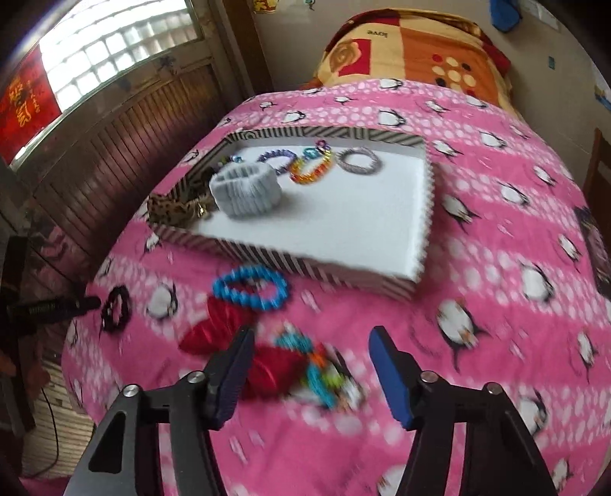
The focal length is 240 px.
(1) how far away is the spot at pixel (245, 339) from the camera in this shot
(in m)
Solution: 0.098
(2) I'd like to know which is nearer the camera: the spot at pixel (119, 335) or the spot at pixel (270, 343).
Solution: spot at pixel (270, 343)
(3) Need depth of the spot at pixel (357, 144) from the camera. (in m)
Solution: 0.299
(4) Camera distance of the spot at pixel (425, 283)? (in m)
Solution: 0.185
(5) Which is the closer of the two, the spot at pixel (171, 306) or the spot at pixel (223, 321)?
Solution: spot at pixel (223, 321)
